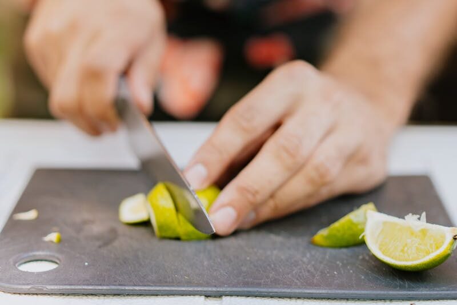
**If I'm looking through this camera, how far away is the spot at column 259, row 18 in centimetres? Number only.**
81.0

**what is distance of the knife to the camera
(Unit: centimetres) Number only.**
60.3

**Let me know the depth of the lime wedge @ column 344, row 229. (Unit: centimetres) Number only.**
55.7

